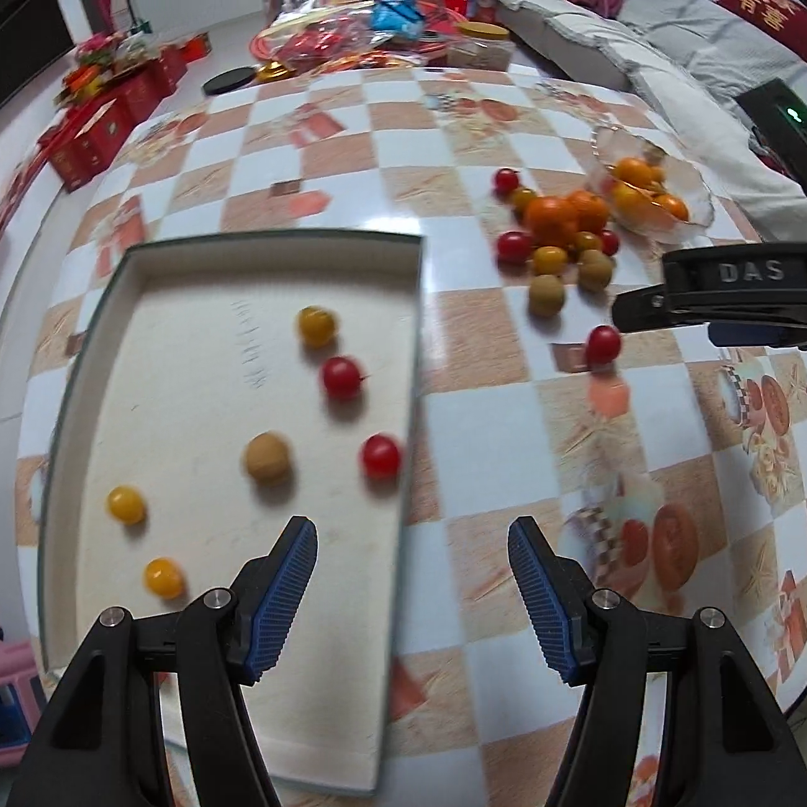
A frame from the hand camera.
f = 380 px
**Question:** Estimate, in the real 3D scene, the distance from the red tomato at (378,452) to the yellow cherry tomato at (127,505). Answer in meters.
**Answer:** 0.141

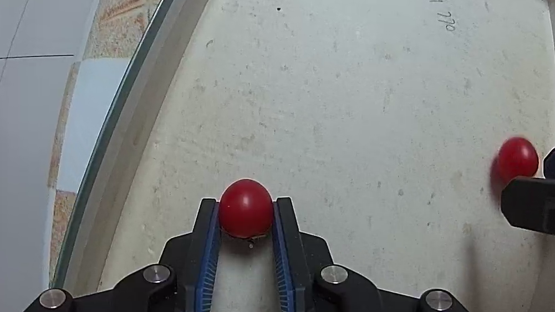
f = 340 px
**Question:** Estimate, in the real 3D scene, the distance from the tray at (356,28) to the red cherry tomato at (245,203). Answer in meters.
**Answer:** 0.097

